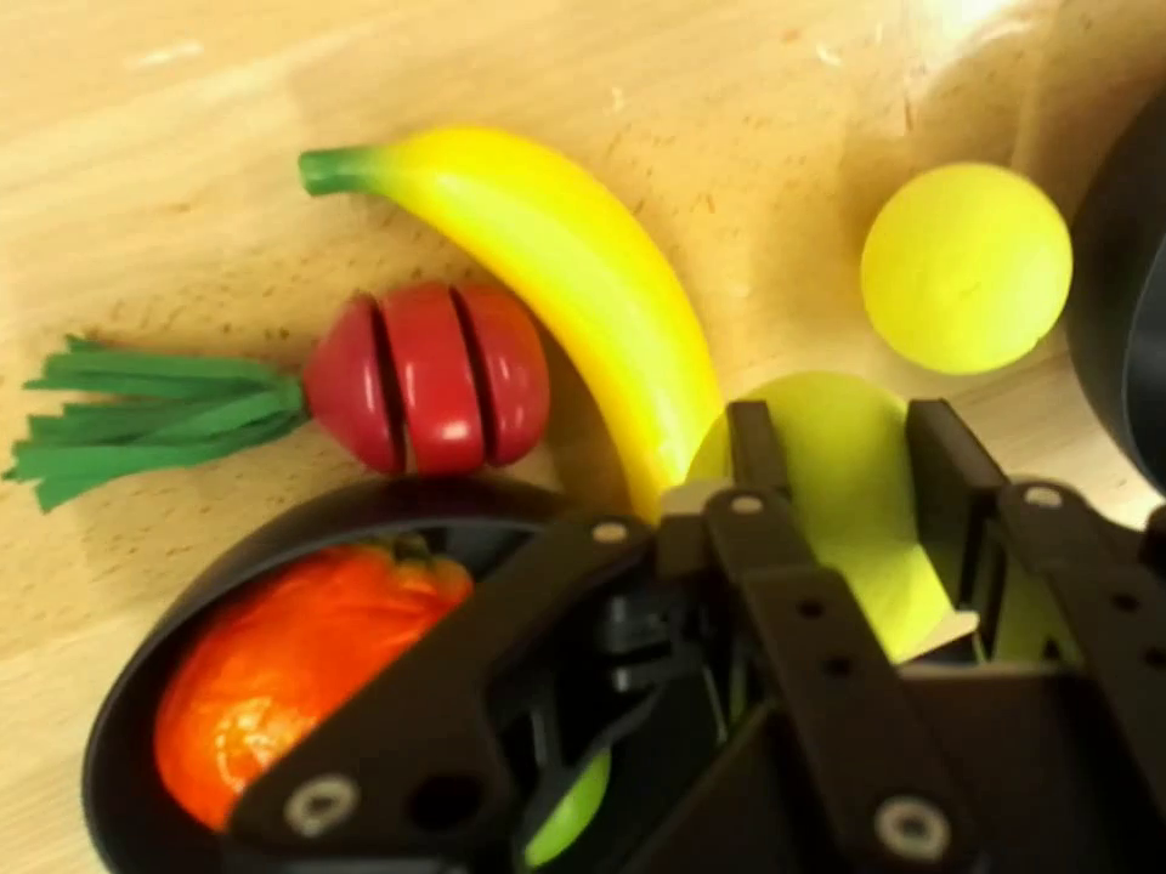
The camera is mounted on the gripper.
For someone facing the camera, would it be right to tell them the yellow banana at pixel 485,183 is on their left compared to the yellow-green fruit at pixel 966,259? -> No
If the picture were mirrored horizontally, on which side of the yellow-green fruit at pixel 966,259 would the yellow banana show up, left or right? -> Right
